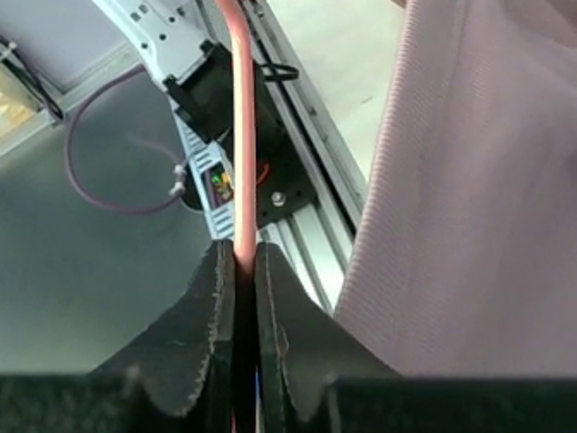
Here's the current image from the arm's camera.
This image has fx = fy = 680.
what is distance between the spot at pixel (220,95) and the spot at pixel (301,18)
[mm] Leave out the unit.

245

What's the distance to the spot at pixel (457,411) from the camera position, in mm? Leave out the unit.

34

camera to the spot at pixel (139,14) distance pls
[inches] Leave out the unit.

22.7

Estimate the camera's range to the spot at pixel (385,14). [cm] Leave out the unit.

74.2

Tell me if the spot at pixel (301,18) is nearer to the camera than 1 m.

yes

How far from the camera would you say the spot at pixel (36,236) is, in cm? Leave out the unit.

82.6

